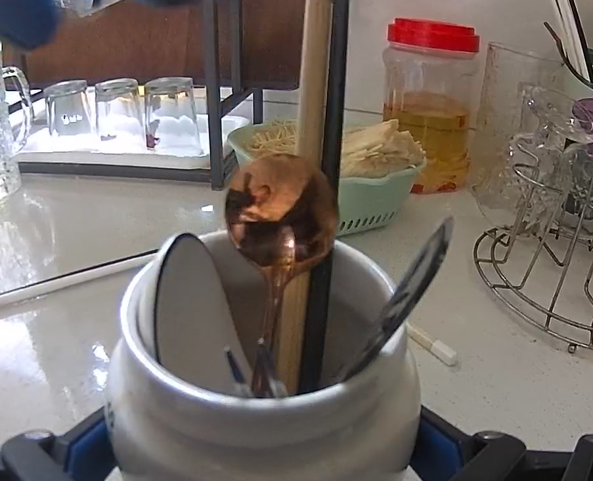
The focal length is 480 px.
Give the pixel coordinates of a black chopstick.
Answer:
(333, 149)

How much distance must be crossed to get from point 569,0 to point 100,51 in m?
0.488

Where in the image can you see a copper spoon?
(282,214)

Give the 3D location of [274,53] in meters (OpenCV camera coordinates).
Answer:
(-0.020, -0.189, 0.464)

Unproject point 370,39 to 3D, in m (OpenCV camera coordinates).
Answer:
(0.084, -0.224, 0.503)

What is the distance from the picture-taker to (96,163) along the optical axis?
1.542ft

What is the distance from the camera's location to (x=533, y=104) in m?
0.375

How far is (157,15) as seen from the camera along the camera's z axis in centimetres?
47.2

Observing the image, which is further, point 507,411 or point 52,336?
point 52,336

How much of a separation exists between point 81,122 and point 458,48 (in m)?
0.420

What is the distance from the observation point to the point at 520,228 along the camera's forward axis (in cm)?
38.8

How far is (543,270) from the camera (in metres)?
0.350

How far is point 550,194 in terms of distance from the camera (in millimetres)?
338

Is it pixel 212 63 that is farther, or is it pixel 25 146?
pixel 25 146

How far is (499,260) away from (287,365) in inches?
11.66

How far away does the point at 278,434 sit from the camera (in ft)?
0.274

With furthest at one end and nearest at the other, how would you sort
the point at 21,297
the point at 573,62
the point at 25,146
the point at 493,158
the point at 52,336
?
the point at 25,146
the point at 493,158
the point at 573,62
the point at 21,297
the point at 52,336

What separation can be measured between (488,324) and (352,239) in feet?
0.419

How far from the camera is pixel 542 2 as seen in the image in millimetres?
430

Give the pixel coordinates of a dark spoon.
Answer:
[410,294]

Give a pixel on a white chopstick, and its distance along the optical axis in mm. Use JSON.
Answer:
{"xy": [35, 291], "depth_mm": 299}
